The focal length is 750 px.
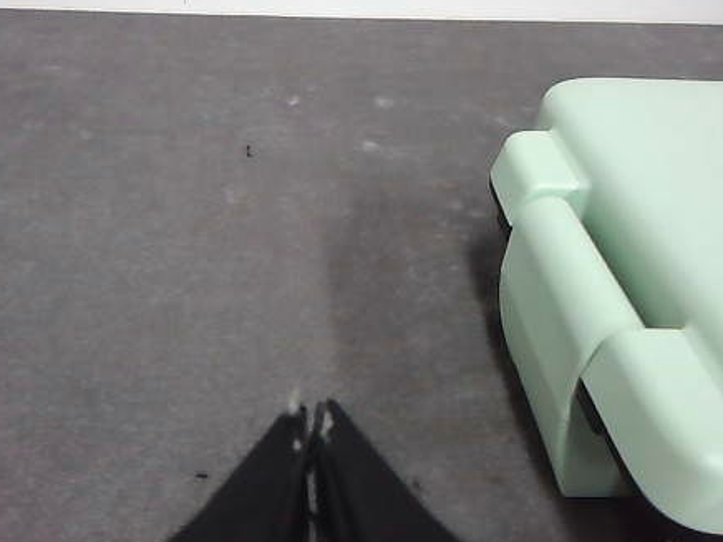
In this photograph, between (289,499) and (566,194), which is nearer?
(289,499)

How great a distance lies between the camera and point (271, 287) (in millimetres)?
341

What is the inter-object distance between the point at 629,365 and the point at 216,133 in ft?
1.082

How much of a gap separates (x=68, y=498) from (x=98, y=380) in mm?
54

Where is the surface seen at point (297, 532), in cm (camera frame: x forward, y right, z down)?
(10.2, -0.9, 3.5)

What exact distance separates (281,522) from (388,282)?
0.267 m

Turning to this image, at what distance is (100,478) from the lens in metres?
0.250

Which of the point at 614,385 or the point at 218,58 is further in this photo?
the point at 218,58

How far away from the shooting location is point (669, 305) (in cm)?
22.1

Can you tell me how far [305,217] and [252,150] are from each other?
8.5cm

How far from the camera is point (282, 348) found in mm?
308

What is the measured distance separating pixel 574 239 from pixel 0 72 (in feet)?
1.476

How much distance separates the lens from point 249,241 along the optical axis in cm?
37.1

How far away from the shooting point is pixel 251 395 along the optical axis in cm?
28.5

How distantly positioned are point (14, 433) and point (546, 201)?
0.207 metres

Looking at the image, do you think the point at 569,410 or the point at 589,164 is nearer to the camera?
the point at 569,410

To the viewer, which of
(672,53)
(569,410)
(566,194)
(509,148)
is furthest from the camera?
(672,53)

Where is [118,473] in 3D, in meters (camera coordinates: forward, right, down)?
(0.251, -0.082, 0.068)

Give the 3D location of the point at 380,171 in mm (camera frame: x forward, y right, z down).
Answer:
(439, 11, -58)

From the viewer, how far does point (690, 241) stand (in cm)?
23.2

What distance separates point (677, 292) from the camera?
0.220m

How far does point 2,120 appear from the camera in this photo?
1.527 ft

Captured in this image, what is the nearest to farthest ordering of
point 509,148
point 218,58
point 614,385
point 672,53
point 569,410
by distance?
point 614,385 < point 569,410 < point 509,148 < point 218,58 < point 672,53
